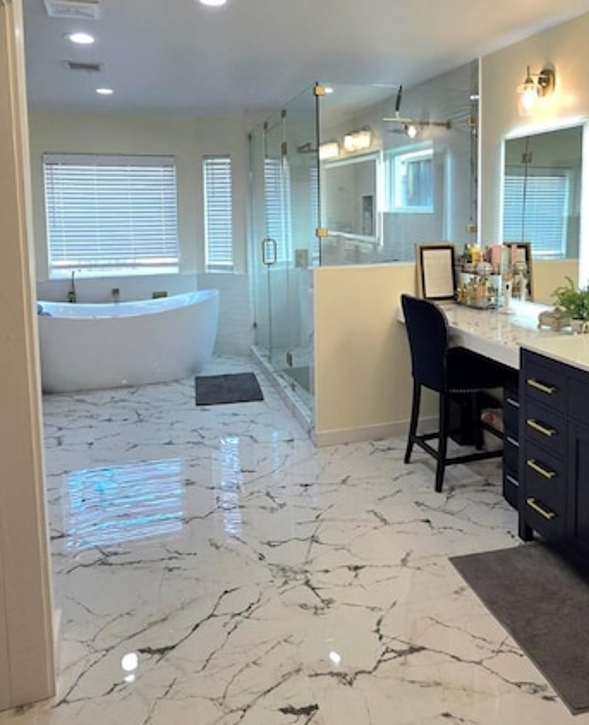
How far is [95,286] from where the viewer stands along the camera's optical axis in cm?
640

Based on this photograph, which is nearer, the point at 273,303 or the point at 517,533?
the point at 517,533

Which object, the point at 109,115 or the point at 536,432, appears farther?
the point at 109,115

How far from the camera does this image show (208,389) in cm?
555

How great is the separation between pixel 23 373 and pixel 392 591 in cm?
157

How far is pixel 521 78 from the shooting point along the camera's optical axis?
357 centimetres

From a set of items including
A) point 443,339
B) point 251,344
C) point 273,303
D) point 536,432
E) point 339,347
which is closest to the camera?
point 536,432

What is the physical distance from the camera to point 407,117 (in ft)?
15.2

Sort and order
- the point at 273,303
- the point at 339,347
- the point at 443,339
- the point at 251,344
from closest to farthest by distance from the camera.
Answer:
the point at 443,339
the point at 339,347
the point at 273,303
the point at 251,344

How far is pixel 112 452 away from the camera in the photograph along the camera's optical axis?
4.23m

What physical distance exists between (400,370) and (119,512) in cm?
192

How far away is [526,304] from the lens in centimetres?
373

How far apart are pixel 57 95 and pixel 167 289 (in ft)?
6.71

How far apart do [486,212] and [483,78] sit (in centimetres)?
83

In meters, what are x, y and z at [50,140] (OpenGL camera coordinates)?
(-2.22, 2.05, -6.11)

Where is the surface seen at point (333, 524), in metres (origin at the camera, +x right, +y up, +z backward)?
(0.19, -0.75, -3.15)

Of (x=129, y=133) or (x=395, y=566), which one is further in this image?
(x=129, y=133)

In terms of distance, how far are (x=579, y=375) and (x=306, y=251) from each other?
2.53 metres

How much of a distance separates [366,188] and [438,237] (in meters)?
0.69

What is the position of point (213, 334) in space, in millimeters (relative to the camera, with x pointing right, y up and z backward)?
(-713, 270, -6037)

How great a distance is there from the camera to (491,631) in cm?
233

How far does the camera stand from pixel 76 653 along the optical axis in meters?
2.35

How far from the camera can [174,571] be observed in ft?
9.25
